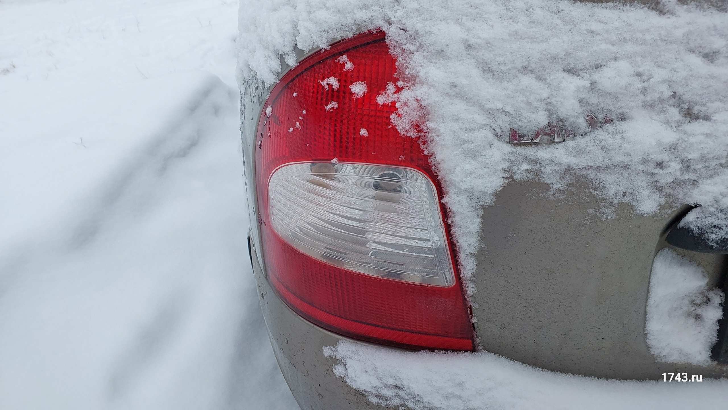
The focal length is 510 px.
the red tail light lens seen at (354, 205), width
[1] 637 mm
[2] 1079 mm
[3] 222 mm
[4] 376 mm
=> 3
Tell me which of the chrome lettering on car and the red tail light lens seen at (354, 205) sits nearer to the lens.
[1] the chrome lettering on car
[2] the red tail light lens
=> 1
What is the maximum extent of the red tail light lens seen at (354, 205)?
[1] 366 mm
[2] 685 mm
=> 1
